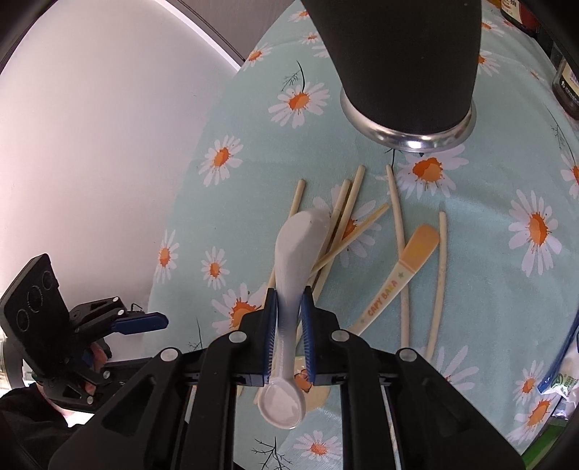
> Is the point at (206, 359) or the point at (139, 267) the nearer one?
The point at (206, 359).
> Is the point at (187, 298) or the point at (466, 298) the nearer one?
The point at (466, 298).
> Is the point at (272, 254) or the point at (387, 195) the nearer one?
The point at (387, 195).
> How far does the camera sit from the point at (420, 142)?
12.3 centimetres.
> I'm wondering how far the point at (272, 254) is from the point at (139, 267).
140.1 centimetres.
